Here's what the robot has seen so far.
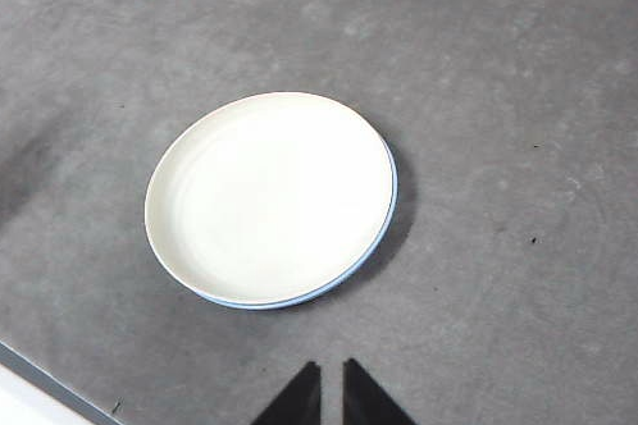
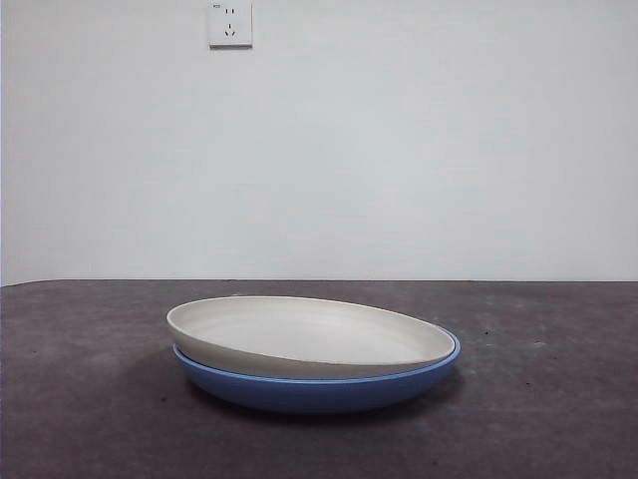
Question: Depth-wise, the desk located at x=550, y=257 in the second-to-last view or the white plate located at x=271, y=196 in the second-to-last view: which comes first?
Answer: the desk

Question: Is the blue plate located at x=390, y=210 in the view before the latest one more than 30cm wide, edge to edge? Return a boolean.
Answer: false

